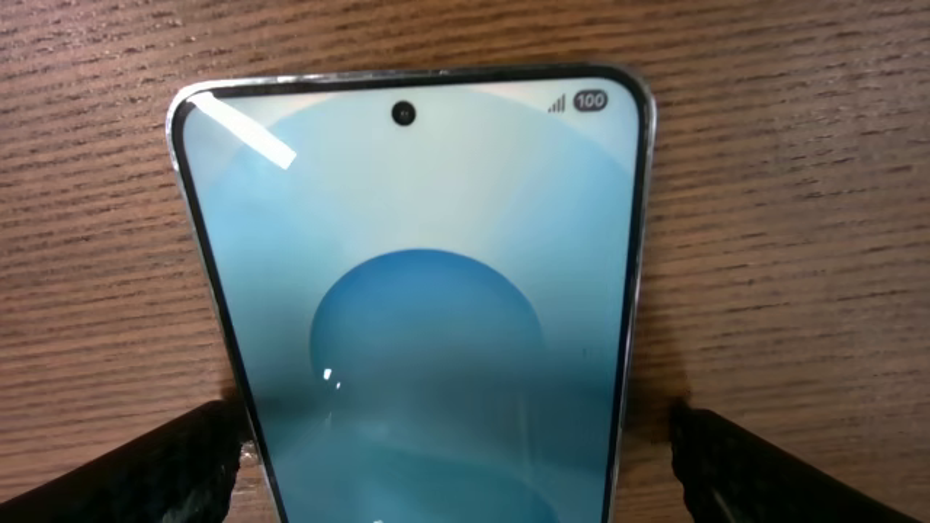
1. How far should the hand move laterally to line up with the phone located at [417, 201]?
left by 0.7 centimetres
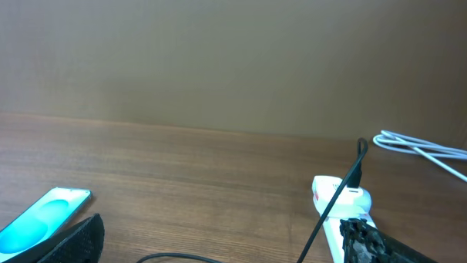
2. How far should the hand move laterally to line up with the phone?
left by 24.5 centimetres
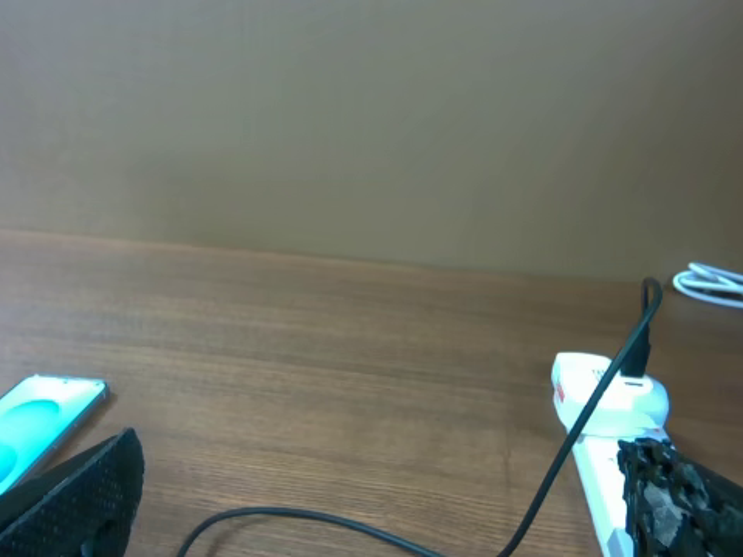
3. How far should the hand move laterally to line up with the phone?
left by 25.1 centimetres
